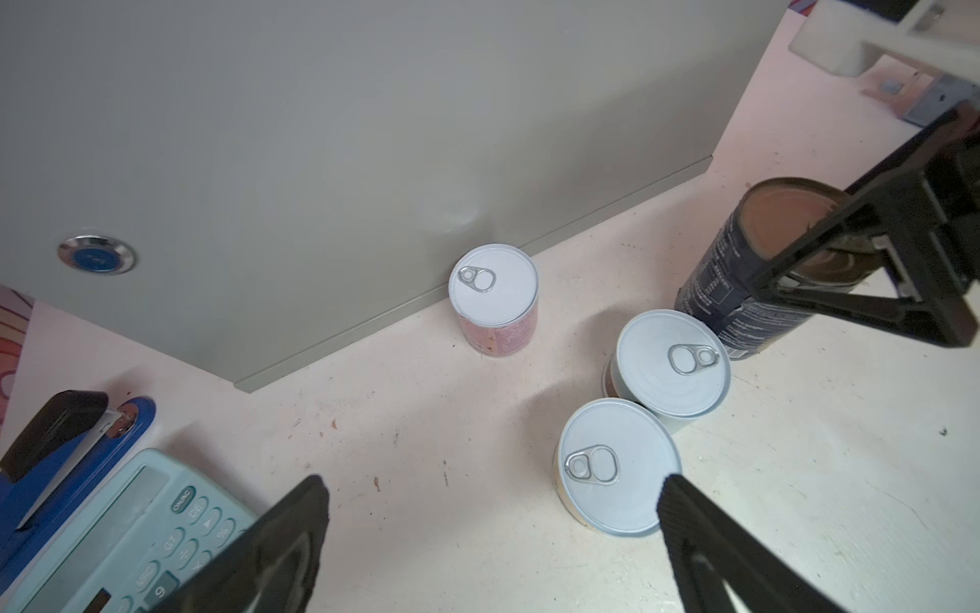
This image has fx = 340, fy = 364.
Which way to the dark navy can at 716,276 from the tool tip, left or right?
right
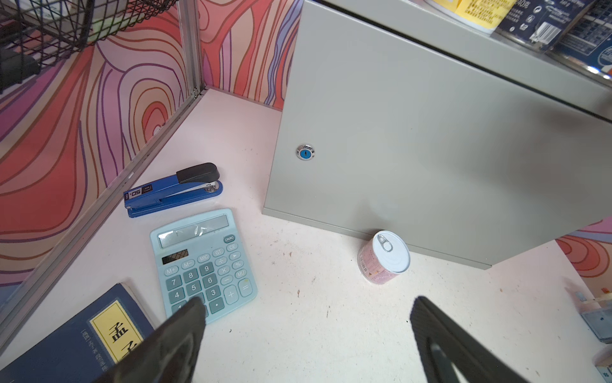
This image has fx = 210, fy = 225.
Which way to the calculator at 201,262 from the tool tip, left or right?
left
